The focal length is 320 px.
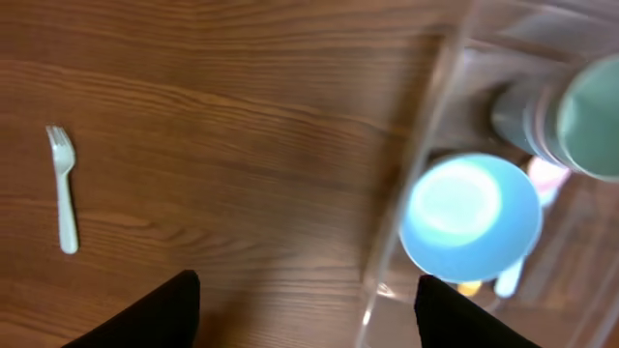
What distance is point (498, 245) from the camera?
30.0cm

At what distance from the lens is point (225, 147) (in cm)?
34.6

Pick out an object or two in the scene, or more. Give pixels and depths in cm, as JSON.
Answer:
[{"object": "fork", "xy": [63, 188], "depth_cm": 36.7}, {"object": "bowl", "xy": [472, 217], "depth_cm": 31.6}]

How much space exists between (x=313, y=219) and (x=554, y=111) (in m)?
0.236

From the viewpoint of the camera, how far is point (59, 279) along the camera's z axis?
15.96 inches

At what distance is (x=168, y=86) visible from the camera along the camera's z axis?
33.7cm

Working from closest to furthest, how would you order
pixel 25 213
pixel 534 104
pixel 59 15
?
1. pixel 534 104
2. pixel 59 15
3. pixel 25 213

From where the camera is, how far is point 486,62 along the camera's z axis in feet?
0.993

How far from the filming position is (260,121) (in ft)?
1.102

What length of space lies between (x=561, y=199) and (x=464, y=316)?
1.128ft

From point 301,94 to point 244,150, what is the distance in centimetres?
8.7

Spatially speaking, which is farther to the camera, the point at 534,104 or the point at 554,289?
the point at 554,289

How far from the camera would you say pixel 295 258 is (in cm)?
36.7

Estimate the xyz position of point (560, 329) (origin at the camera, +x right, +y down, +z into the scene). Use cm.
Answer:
(28.6, 17.7, 35.6)

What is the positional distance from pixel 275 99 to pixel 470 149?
0.685 feet

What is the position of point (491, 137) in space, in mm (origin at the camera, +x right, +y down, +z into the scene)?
(184, -38, 317)

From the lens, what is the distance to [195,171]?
355mm

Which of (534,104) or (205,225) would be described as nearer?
(534,104)
